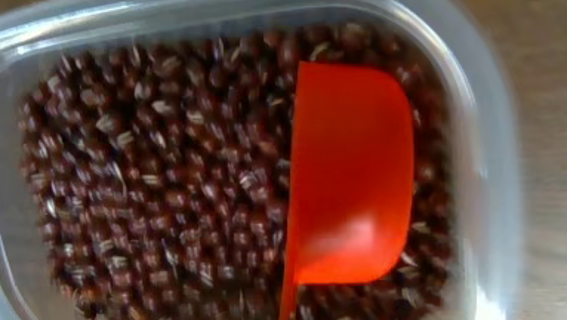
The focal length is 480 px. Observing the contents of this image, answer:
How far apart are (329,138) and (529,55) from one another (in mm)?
82

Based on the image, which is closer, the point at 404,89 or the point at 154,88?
the point at 404,89

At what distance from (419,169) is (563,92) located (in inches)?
2.56

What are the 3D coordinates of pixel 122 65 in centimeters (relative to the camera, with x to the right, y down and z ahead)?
(-4.8, -2.8, 14.5)

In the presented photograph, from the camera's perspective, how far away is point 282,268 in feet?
0.48

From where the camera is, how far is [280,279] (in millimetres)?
146

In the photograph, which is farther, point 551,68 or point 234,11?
point 551,68

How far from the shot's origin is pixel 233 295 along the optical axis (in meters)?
0.15

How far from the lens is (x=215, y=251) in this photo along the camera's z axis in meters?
0.15

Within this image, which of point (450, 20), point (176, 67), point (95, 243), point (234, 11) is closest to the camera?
point (450, 20)

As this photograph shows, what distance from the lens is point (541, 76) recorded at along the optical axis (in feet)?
0.50

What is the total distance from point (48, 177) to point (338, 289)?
0.10m

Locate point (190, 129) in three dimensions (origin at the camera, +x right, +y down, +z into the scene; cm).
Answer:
(-2.8, -0.9, 14.5)

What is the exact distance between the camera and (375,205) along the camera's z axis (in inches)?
4.46

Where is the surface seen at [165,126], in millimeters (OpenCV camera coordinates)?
(-36, -10, 146)

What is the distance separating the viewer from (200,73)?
0.14 m

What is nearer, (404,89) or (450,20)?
(450,20)

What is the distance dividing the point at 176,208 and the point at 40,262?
5.7 centimetres

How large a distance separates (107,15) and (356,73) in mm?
63

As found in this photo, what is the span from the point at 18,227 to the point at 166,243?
5.2 cm

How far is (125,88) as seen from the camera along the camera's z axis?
14.6 centimetres

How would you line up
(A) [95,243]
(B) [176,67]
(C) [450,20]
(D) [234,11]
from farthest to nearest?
(A) [95,243] → (B) [176,67] → (D) [234,11] → (C) [450,20]

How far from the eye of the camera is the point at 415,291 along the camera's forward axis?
13.1 centimetres
